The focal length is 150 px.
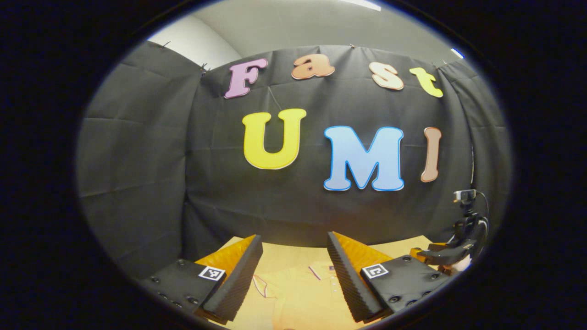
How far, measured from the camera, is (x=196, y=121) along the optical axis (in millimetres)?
797

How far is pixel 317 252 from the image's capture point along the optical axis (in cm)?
63.4

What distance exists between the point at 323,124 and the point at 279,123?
0.707 feet

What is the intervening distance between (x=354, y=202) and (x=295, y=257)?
414 millimetres

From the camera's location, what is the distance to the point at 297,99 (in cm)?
68.3

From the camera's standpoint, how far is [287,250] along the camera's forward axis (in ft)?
2.134

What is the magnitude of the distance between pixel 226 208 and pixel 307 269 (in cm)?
56.7

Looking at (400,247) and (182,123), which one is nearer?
(400,247)

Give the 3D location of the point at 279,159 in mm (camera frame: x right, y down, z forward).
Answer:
(-65, -49, 696)

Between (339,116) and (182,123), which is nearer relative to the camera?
(339,116)

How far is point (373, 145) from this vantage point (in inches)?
23.03

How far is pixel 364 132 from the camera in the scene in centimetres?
61.5

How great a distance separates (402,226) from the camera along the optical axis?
53.4cm

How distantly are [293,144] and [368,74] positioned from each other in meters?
0.678

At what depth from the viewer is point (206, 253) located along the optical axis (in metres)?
0.801

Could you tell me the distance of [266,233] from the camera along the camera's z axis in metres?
0.715

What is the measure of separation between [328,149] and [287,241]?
583mm

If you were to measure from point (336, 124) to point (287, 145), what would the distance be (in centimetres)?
26.5

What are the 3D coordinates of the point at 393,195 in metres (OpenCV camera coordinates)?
(0.455, 0.138, 0.550)

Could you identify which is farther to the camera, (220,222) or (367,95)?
(220,222)

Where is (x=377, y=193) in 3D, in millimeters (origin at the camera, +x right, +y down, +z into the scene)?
(378, 127, 575)
